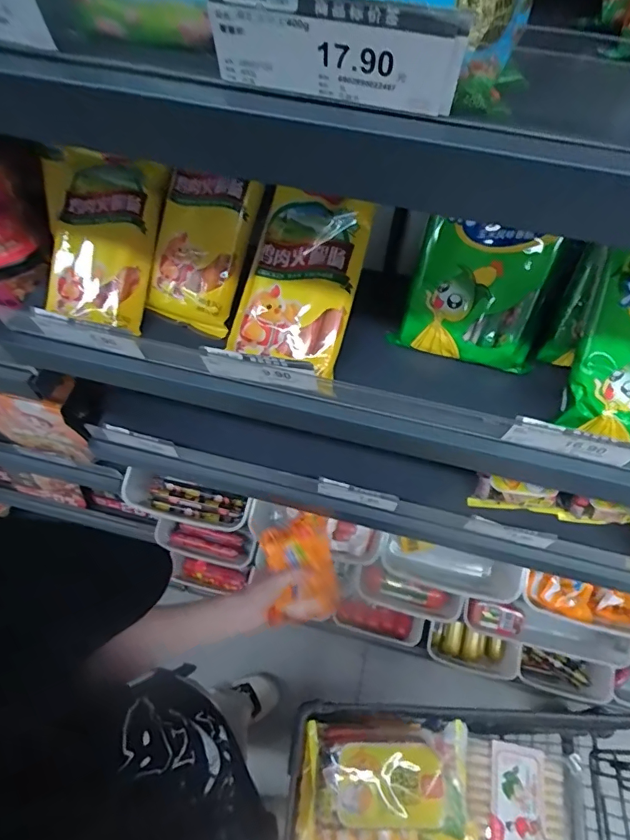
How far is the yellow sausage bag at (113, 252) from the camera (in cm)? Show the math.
Edges: (103, 153), (104, 325)
Actual size ≈ 15.6 cm
Size in pixels = √((104 - 103)² + (325 - 153)²) = 172 px
Focal length ≈ 480 px
Distance = focal length × actual size / size in pixels = 480 × 15.6 / 172 = 43.5 cm
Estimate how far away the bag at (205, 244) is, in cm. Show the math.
Edges: (221, 176), (182, 325)
Actual size ≈ 14.3 cm
Size in pixels = √((221 - 182)² + (325 - 176)²) = 154 px
Distance = focal length × actual size / size in pixels = 480 × 14.3 / 154 = 44.6 cm
